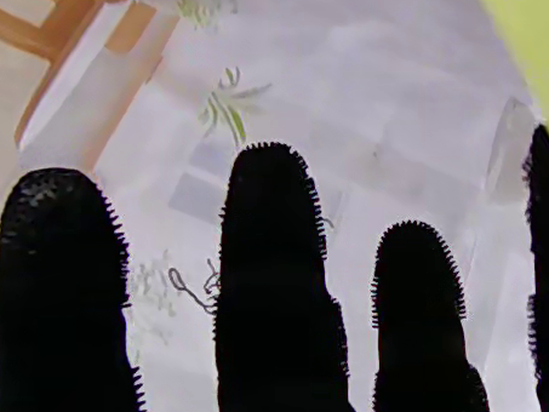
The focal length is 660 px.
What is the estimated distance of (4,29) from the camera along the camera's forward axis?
625 millimetres

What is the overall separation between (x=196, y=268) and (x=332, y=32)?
0.289 meters

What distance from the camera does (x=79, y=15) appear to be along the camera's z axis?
0.650m

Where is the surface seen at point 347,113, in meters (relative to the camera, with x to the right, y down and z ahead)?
(0.076, -0.096, 0.690)

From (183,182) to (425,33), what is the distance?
0.328 meters

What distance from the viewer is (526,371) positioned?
2.126ft

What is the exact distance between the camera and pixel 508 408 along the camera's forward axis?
633mm

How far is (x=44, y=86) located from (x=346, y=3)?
12.36 inches

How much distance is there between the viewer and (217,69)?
0.675m

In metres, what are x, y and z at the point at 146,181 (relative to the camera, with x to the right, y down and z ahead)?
(-0.106, -0.024, 0.630)

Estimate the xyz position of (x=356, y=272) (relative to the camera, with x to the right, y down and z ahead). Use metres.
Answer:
(0.080, 0.063, 0.645)

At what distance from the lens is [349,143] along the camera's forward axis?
0.681m

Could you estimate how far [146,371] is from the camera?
58.9 cm

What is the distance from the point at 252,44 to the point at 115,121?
154mm

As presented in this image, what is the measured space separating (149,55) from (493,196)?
14.83 inches

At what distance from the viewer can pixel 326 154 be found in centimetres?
67.4

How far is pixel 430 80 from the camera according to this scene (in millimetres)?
725
